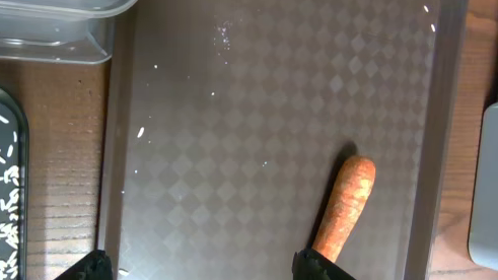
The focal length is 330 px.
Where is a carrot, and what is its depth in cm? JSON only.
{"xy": [356, 175], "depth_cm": 25.2}
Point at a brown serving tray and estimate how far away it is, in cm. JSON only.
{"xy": [284, 64], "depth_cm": 24.6}
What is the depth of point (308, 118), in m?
0.258
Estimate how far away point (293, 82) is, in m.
0.250
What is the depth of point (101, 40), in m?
0.196
